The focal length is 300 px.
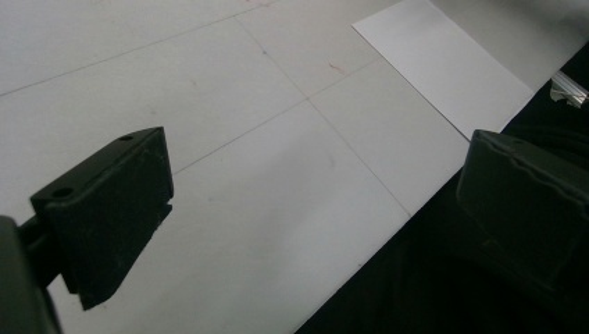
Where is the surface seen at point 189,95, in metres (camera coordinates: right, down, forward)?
(-0.068, -0.047, 0.195)

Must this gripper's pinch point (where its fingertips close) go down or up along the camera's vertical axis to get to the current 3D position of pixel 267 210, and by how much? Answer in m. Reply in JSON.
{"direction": "down", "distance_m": 0.030}

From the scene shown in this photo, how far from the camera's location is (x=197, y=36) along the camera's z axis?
21.7 centimetres

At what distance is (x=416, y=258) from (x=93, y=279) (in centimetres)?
16.7

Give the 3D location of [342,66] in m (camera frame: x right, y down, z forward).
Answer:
(0.038, -0.080, 0.238)

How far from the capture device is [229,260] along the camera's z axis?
158 mm

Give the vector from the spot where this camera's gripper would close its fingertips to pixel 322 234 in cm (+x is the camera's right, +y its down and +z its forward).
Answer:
(1.2, 4.4, 6.8)

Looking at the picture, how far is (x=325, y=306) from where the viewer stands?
15.9 centimetres

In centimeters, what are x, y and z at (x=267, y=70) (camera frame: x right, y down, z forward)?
(-2.0, -7.0, 21.9)

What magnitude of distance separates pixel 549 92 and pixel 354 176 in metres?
0.233

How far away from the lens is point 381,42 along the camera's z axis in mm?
261

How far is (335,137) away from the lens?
0.207m

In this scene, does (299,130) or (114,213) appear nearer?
(114,213)

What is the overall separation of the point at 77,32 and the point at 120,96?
0.059 metres

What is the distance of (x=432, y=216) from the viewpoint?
0.642ft

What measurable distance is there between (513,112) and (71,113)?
1.086ft

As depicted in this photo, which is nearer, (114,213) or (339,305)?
(114,213)

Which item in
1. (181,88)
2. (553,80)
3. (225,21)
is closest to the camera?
(181,88)

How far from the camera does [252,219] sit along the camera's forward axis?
0.559 ft

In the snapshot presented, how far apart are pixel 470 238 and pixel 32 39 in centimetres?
29.9

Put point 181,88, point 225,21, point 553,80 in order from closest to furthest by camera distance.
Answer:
point 181,88 → point 225,21 → point 553,80

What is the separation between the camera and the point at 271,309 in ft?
0.502

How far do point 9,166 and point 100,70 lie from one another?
0.242 feet

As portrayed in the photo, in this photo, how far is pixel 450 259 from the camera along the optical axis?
7.10 inches

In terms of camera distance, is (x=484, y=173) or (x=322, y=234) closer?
(x=484, y=173)

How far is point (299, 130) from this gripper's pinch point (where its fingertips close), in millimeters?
98

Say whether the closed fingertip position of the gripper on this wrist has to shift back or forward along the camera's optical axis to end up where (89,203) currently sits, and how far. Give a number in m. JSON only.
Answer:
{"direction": "back", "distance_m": 0.048}
